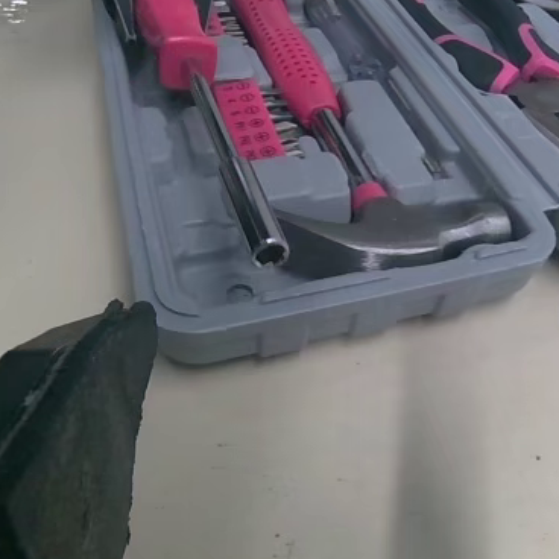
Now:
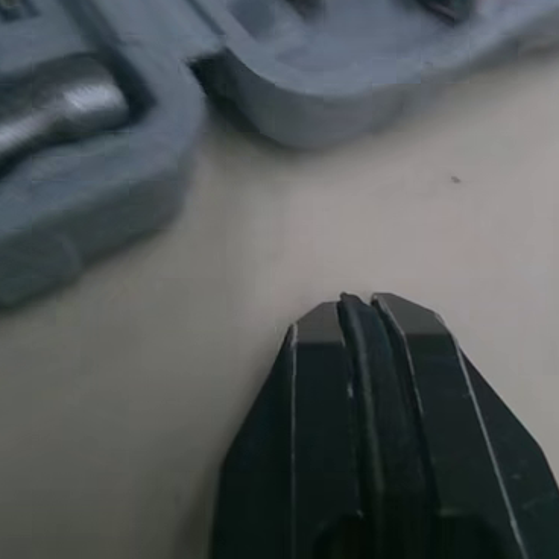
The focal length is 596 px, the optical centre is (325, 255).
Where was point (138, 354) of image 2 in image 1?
[499, 359]
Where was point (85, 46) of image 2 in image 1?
[480, 196]
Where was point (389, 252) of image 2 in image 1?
out of view
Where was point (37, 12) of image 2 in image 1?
[449, 176]
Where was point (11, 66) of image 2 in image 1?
[442, 200]
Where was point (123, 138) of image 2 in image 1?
[519, 244]
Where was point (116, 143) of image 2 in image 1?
[516, 245]
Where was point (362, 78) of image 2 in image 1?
out of view
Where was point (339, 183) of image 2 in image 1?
out of view
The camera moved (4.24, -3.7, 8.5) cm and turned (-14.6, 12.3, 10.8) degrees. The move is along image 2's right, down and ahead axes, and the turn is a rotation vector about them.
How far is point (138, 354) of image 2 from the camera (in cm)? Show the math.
In image 1: (499, 359)
Lens distortion: small
Corrected for the turn = (499, 359) rotated by (14.6, -12.3, -10.8) degrees = (367, 184)
Disparity in x = 367 − 138 = 229 px
Pixels from centre = 367 − 325 = 42 px
Depth = (focal length × move right − pixels from centre × move ahead) ÷ disparity = (596 × 4.24 − 42 × 8.5) ÷ 229 = (2527.04 − 357) ÷ 229 = 2170.04 ÷ 229 = 9.5 cm
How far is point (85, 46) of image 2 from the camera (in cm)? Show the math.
In image 1: (480, 196)
Lens distortion: small
Corrected for the turn = (480, 196) rotated by (14.6, -12.3, -10.8) degrees = (326, 22)
Disparity in x = 326 − 85 = 241 px
Pixels from centre = 326 − 325 = 1 px
Depth = (focal length × move right − pixels from centre × move ahead) ÷ disparity = (596 × 4.24 − 1 × 8.5) ÷ 241 = (2527.04 − 8.5) ÷ 241 = 2518.54 ÷ 241 = 10.5 cm
